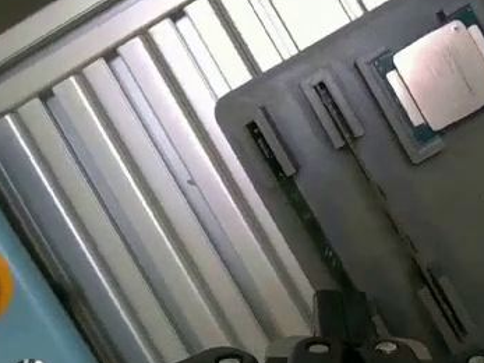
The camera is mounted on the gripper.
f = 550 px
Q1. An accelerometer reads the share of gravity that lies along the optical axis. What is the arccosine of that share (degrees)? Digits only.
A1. 9

